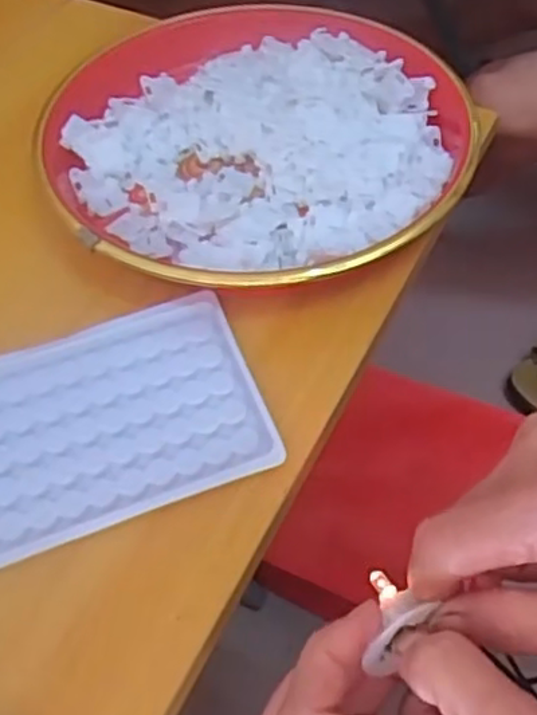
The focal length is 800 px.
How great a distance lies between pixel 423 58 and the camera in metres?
0.43

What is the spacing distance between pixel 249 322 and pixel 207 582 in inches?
4.71

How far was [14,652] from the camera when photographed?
0.941 ft

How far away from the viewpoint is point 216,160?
424 millimetres

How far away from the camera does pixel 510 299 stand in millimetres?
1017

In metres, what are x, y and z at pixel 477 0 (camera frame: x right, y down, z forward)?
(0.290, -0.496, 1.083)

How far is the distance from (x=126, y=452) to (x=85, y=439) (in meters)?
0.02

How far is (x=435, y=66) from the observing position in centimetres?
42.9

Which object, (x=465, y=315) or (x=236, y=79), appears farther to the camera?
(x=465, y=315)

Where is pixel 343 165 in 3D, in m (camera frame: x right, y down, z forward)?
(0.038, -0.097, 0.400)

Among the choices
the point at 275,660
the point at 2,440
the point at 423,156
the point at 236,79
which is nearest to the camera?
the point at 2,440

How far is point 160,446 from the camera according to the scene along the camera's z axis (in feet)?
1.07

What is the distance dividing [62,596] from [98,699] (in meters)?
0.04

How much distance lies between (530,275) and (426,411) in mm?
332

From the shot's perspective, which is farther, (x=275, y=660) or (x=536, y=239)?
(x=536, y=239)

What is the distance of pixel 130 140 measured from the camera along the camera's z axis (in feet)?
1.38

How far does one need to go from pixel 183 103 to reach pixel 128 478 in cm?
22.0

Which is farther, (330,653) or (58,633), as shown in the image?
(58,633)

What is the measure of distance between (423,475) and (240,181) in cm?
43.0

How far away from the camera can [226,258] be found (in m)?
0.38

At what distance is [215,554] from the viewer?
0.30 meters

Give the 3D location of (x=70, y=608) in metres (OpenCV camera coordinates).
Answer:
(-0.070, 0.089, 0.295)

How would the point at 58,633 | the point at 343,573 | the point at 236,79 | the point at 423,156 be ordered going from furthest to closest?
the point at 343,573
the point at 236,79
the point at 423,156
the point at 58,633
